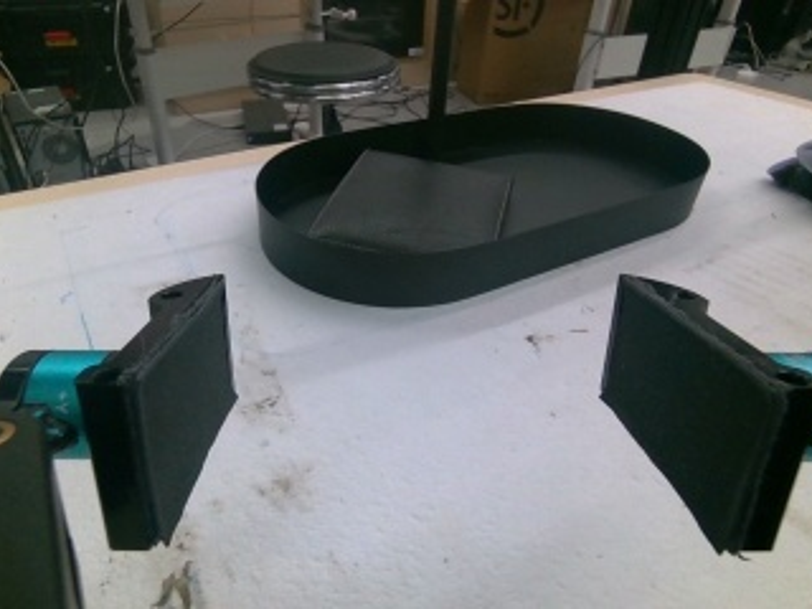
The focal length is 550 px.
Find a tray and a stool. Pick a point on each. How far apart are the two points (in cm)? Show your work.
Tray: pixel (607, 171), depth: about 40.0 cm
Stool: pixel (315, 72), depth: about 108.2 cm
Difference across the image: about 45.7 cm
Depth difference = 108.2 - 40.0 = 68.2 cm
Distance = sqrt(difference across the image^2 + depth difference^2) = sqrt(45.7^2 + 68.2^2) = 82.1 cm
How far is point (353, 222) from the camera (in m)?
0.303
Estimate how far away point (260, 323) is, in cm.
25.2
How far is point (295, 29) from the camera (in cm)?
186.1
